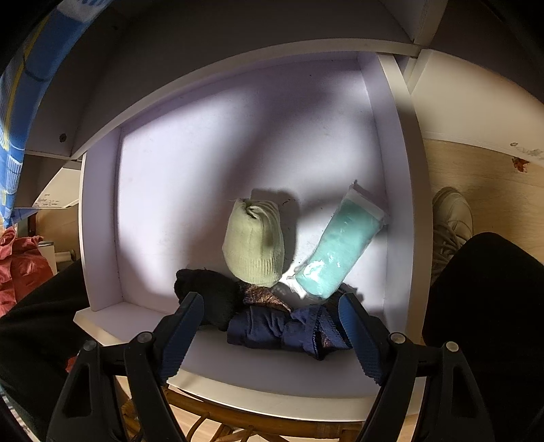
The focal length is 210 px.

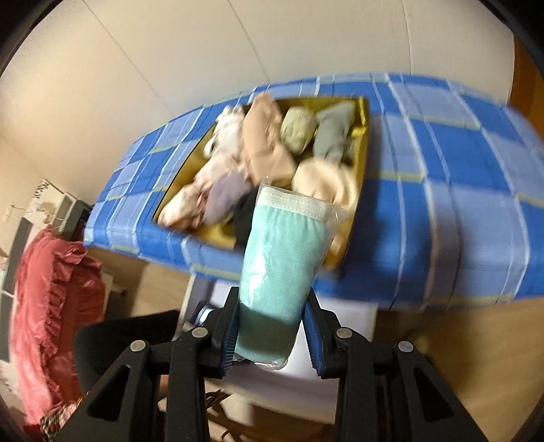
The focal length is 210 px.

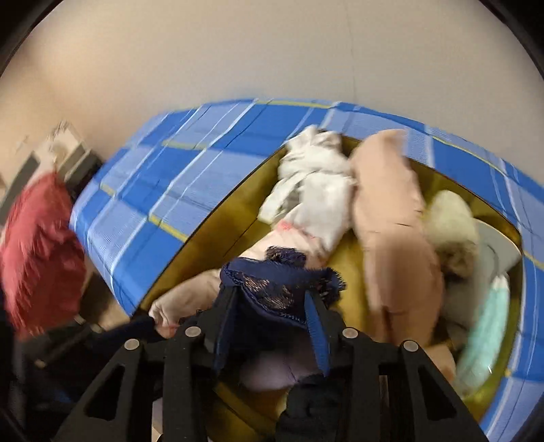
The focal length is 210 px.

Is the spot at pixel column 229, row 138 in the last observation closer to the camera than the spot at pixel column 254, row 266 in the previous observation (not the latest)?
No.
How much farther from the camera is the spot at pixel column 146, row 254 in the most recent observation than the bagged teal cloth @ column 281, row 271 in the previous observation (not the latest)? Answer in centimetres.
16 cm.
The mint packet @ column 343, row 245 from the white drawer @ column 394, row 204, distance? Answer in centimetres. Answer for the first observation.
Approx. 6 cm.
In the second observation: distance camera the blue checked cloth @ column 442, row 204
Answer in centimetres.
Approx. 19 cm.
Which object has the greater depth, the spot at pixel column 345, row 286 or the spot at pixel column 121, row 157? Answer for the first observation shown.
The spot at pixel column 121, row 157.
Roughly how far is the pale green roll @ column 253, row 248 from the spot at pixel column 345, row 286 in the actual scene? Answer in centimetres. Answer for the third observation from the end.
Approx. 10 cm.
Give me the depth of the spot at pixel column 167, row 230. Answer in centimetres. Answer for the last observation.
Approx. 27 cm.
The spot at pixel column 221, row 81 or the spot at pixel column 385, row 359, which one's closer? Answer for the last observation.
The spot at pixel column 385, row 359.
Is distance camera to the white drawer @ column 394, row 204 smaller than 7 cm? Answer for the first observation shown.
No.
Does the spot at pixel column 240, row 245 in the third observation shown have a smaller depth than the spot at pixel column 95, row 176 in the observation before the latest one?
Yes.
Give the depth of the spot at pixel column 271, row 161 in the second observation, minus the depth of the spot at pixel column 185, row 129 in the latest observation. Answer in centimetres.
-19 cm.
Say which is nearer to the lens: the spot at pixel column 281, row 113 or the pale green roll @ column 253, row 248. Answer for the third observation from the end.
The pale green roll @ column 253, row 248.
